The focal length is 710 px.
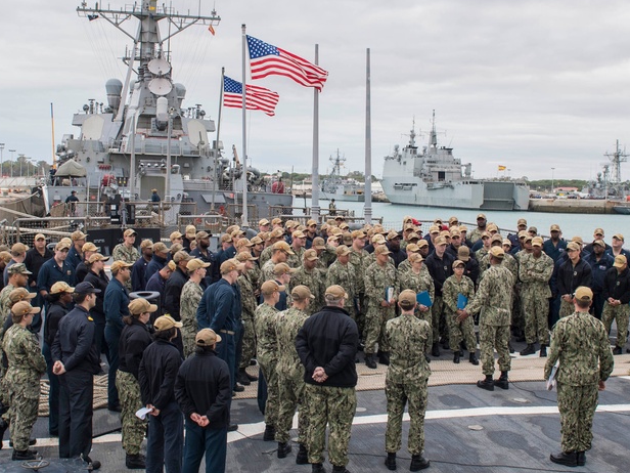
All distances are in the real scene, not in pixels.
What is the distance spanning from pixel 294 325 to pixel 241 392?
265cm

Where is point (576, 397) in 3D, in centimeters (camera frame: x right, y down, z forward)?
(235, 145, 626)

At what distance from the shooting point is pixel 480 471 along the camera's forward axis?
6.19m

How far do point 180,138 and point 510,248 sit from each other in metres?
17.7

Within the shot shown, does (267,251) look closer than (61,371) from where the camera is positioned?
No

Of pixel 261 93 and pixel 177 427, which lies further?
pixel 261 93

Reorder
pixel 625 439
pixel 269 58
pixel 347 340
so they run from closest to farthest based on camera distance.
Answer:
1. pixel 347 340
2. pixel 625 439
3. pixel 269 58

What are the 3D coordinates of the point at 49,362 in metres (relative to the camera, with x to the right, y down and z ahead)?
(-2.45, 1.17, 6.91)

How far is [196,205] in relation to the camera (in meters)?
22.9

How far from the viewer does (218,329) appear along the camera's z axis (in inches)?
282

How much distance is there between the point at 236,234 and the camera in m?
10.6

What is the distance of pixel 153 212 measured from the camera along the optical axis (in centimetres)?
2098

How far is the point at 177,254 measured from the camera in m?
8.66

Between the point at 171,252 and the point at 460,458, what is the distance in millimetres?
5273

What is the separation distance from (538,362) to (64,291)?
6.47 m

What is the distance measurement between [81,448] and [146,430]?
23.0 inches

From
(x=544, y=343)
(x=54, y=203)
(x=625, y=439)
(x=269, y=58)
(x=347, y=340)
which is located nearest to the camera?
(x=347, y=340)

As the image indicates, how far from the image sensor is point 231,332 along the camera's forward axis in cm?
731

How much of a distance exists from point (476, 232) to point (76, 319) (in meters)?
8.03

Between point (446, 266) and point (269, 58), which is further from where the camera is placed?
point (269, 58)

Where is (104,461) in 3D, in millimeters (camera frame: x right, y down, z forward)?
(-1873, 2014, 6644)

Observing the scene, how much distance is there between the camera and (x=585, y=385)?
6230mm

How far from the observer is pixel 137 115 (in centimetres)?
2671
